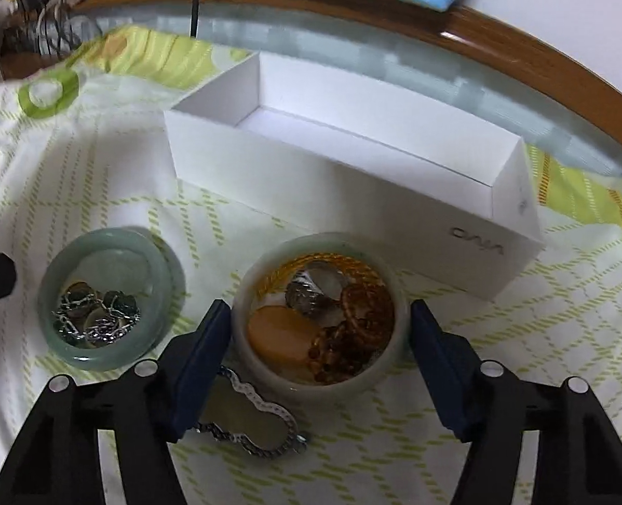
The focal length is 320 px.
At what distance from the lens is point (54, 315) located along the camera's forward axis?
0.348 ft

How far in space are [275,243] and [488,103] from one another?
23.2 centimetres

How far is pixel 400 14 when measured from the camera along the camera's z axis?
0.18 m

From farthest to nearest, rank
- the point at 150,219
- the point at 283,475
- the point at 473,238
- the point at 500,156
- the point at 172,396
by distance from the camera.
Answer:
the point at 500,156
the point at 150,219
the point at 473,238
the point at 283,475
the point at 172,396

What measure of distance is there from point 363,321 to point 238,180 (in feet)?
0.28

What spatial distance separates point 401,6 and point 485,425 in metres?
0.26

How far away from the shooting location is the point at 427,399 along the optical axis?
0.372 ft

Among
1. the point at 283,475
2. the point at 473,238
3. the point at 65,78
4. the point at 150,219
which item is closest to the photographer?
the point at 283,475

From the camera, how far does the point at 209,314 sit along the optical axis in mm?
103

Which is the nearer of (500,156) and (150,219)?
(150,219)

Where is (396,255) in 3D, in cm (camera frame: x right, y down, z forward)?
(3.9, 0.2, 14.1)

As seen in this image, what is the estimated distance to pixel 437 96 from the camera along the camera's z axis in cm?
25.3

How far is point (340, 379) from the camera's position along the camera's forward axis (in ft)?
0.35

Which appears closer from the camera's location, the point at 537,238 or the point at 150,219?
the point at 537,238

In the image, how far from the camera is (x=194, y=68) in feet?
0.78

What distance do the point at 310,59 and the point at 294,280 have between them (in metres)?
0.25

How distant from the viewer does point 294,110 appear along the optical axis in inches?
8.03

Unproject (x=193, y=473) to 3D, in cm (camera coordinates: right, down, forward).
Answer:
(-4.2, 8.0, 8.8)

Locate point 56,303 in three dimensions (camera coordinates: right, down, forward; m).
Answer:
(-0.117, 0.026, 0.111)

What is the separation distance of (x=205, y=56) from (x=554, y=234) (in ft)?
1.05

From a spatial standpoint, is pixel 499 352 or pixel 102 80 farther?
pixel 102 80

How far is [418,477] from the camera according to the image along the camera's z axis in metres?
0.10

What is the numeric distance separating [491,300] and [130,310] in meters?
0.17
